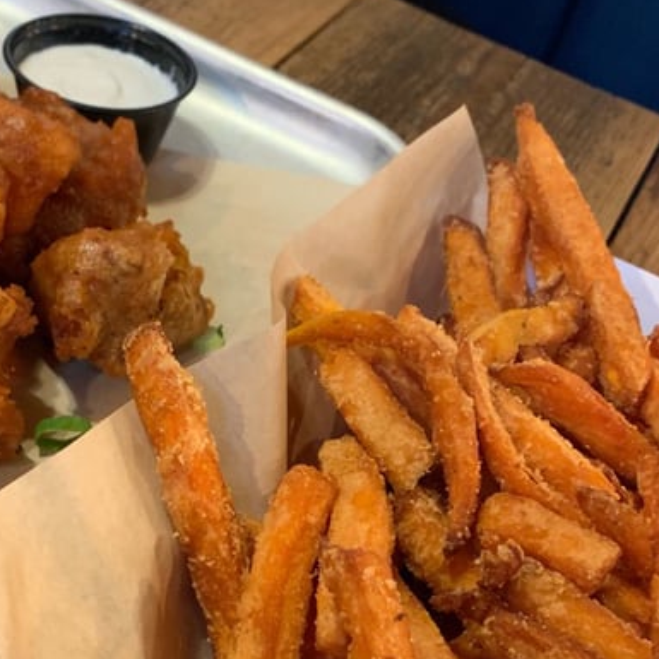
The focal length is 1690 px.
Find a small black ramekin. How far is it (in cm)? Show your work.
Location: (108, 40)
Edge pixels: (12, 28), (184, 96)
Size in the image = sqrt((184 - 12)^2 + (96 - 28)^2) = 185 px
Physical size ≈ 6.2 cm
Depth = focal length * physical size / size in the image = 1690 * 6.2 / 185 = 56.6 cm
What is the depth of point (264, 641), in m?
0.37
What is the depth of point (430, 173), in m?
0.49
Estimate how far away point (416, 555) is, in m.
0.40
